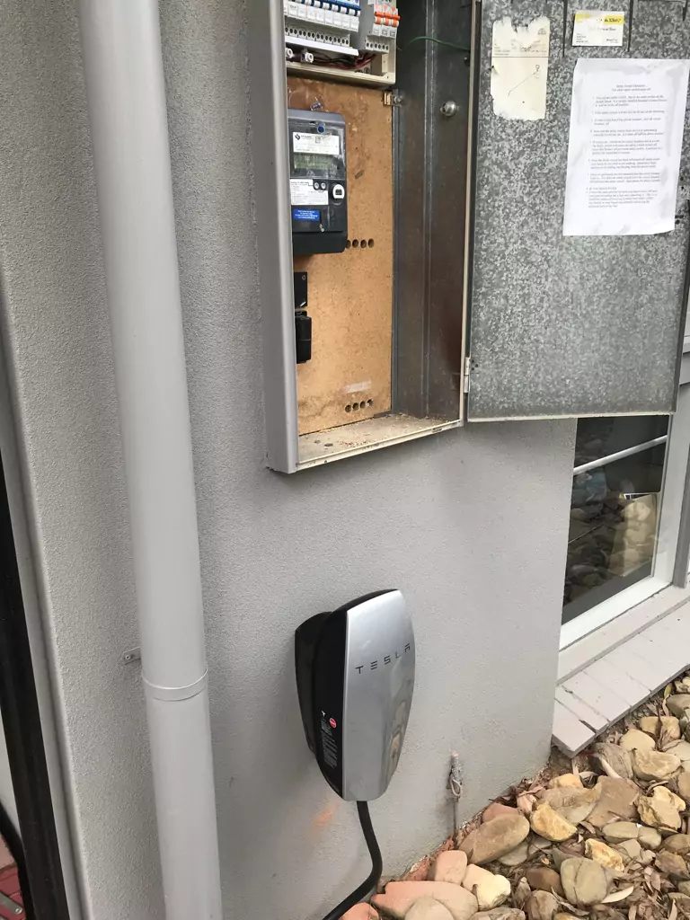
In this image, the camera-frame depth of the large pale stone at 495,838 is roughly 2.2 meters.
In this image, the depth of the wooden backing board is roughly 1.8 meters.
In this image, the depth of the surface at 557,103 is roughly 1.8 meters.
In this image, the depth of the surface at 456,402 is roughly 1.9 meters.
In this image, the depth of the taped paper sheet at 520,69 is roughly 1.7 meters.
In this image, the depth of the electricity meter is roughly 1.6 meters.
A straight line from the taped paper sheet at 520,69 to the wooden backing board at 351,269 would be 0.4 meters long.
